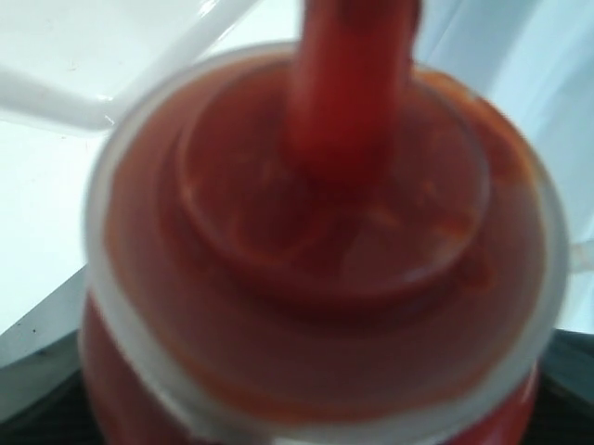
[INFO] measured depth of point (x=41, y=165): 25.5 centimetres
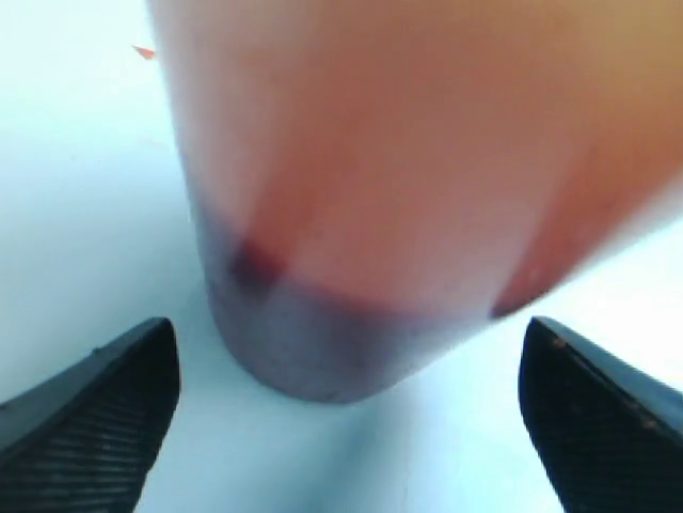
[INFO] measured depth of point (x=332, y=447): 14.6 centimetres
